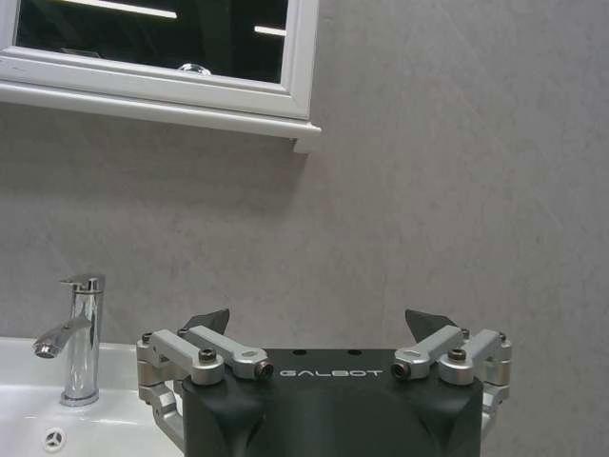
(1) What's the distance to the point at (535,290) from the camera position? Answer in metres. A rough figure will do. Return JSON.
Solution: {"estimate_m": 0.73}
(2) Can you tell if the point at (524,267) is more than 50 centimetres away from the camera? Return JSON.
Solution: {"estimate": true}
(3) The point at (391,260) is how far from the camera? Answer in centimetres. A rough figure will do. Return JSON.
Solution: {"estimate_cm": 69}
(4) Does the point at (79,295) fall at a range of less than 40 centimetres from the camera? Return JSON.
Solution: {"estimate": false}
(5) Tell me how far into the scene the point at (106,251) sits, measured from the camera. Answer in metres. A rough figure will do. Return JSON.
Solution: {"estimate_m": 0.63}
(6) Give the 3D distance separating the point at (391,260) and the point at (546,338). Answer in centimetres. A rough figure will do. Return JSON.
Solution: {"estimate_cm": 36}
